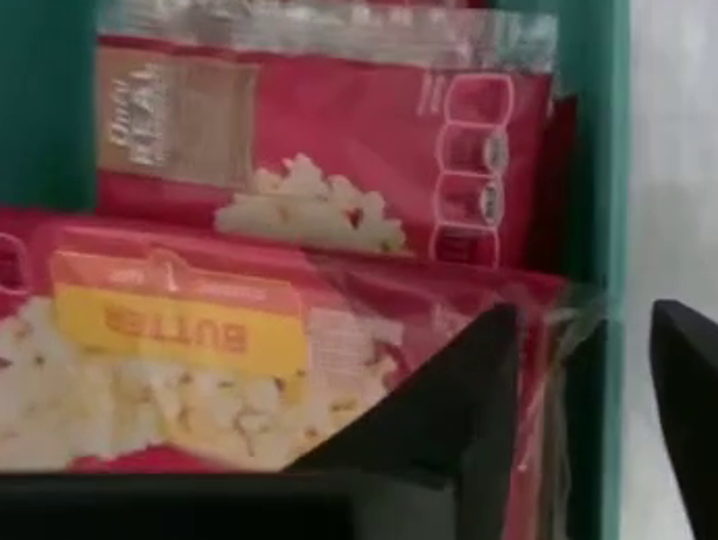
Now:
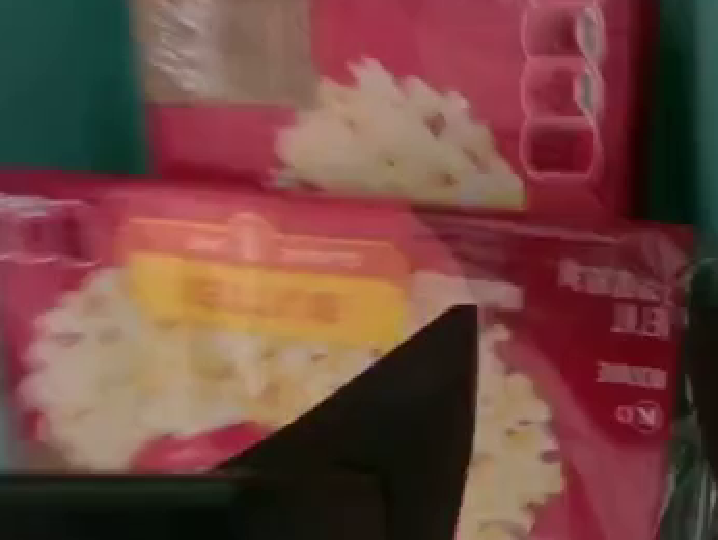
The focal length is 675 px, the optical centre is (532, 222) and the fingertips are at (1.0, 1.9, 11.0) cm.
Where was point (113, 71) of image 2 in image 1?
[70, 139]
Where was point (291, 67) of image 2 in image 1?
[232, 151]
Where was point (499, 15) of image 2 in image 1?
[419, 126]
